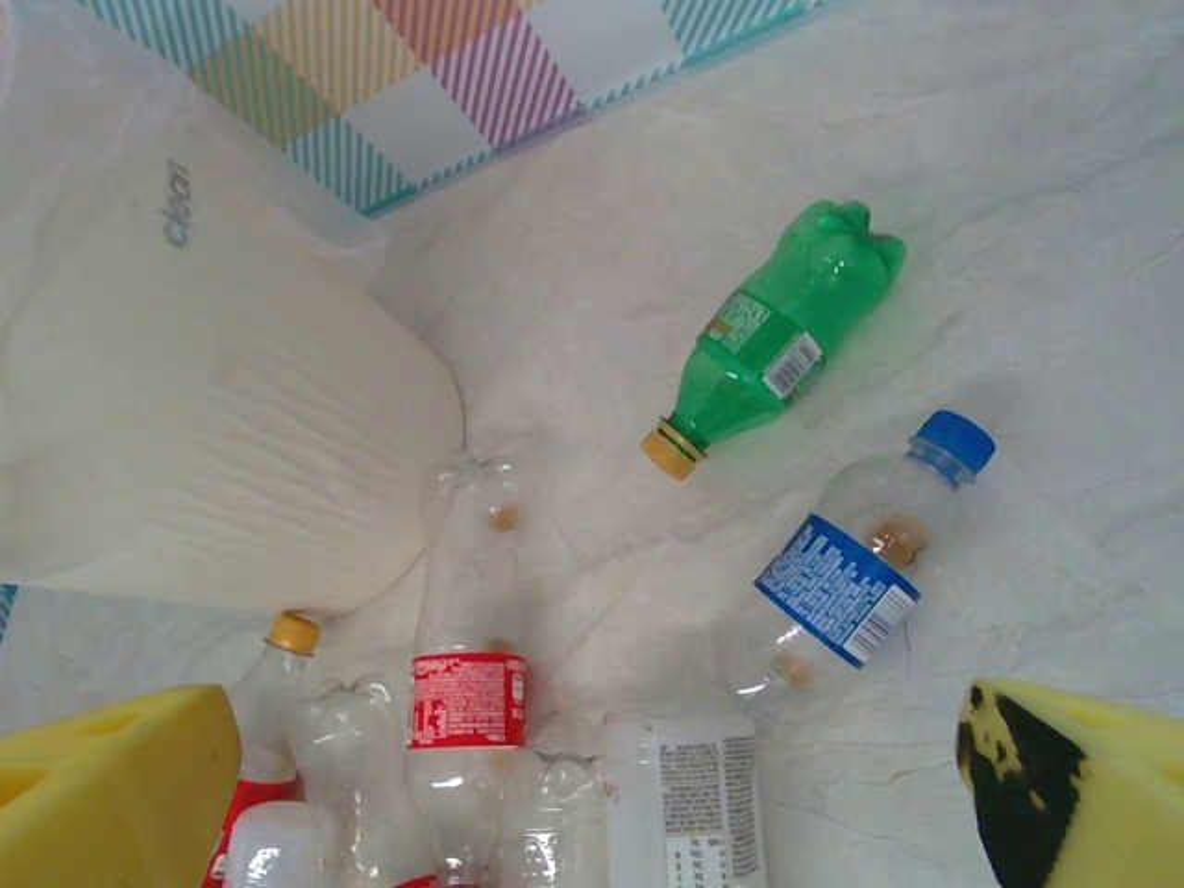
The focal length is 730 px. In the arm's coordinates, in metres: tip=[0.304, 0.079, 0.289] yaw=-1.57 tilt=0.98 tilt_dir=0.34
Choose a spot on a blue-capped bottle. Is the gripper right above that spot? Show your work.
Blue-capped bottle: at (851, 574)
Where the gripper would land: (878, 768)
Gap right in the picture ~ 0.009 m (as if seen from straight overhead; perspective puts the point's pixel left of the landing spot)
Gap up in the picture ~ 0.070 m
Picture right, in the arm's axes = (cos(yaw), sin(yaw)) = (cos(-1.57), sin(-1.57)) = (0.001, -1.000)
Picture up, in the arm's axes = (-sin(yaw), cos(yaw)) = (1.000, 0.001)
Move = gap right * picture right + gap up * picture up = 0.009 * (0.001, -1.000) + 0.070 * (1.000, 0.001) = (0.070, -0.009) m
Goal = tip + move = (0.304, 0.079) + (0.070, -0.009) = (0.374, 0.070) m
Length of the move = sqrt(0.070**2 + (-0.009)**2) = 0.071 m
Lined up (within 0.02 m)? 0.071 >= 0.02, so no
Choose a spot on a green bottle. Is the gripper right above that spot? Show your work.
Green bottle: at (777, 333)
Where the gripper would land: (878, 768)
Gap right in the picture ~ -0.006 m
Gap up in the picture ~ 0.190 m
Picture right, in the arm's axes = (cos(yaw), sin(yaw)) = (cos(-1.57), sin(-1.57)) = (0.001, -1.000)
Picture up, in the arm's axes = (-sin(yaw), cos(yaw)) = (1.000, 0.001)
Move = gap right * picture right + gap up * picture up = -0.006 * (0.001, -1.000) + 0.190 * (1.000, 0.001) = (0.190, 0.006) m
Goal = tip + move = (0.304, 0.079) + (0.190, 0.006) = (0.494, 0.085) m
Length of the move = sqrt(0.190**2 + 0.006**2) = 0.190 m
Lined up (within 0.02 m)? 0.190 >= 0.02, so no
